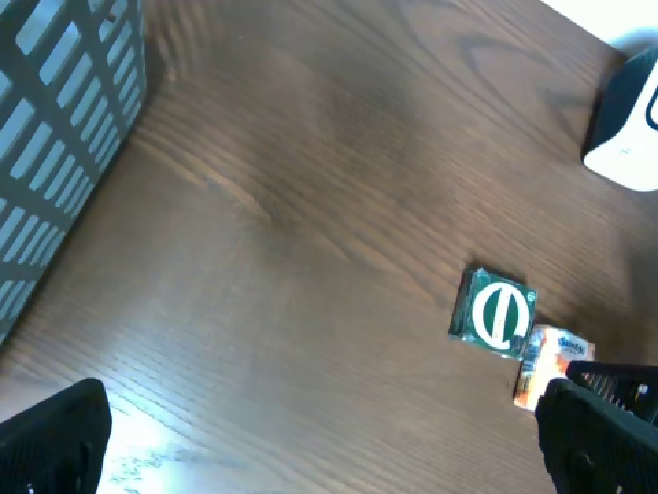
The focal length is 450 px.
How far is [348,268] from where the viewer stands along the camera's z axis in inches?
15.19

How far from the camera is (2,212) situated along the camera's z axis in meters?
0.188

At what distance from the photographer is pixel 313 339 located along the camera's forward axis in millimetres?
370

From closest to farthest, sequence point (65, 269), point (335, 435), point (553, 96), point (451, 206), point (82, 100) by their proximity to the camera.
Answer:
point (82, 100)
point (65, 269)
point (335, 435)
point (451, 206)
point (553, 96)

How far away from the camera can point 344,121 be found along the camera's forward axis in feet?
1.327

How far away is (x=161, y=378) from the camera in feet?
1.109

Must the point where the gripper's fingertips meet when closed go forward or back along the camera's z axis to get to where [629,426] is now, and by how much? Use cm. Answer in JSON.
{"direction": "back", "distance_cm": 2.3}

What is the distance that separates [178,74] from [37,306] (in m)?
0.217

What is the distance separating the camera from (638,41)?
47.1cm

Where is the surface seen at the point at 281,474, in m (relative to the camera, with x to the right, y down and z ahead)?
(-0.038, 0.179, 0.349)

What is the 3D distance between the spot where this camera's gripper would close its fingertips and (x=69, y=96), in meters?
0.187

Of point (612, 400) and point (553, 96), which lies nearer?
point (612, 400)

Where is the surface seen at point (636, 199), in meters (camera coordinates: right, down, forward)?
(0.322, -0.050, 0.469)

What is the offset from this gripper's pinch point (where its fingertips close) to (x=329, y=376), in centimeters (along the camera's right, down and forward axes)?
(0.3, 7.3, 27.4)

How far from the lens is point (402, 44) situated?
43.0cm

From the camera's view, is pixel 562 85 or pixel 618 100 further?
pixel 562 85

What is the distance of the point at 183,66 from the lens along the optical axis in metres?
0.377

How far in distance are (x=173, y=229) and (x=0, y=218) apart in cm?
16.6

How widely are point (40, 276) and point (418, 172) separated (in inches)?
12.54

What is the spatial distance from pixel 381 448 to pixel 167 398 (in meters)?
0.178

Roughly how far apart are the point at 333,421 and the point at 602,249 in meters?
0.318

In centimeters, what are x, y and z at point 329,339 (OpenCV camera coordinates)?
(0.0, 7.7, 37.3)

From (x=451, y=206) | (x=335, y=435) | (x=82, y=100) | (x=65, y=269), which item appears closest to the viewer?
(x=82, y=100)

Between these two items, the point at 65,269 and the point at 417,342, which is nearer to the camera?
the point at 65,269

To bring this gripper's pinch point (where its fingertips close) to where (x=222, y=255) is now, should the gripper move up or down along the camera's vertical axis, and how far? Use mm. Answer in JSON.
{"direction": "up", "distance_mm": 27}

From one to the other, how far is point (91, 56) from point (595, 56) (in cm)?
50.2

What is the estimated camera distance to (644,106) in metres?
0.401
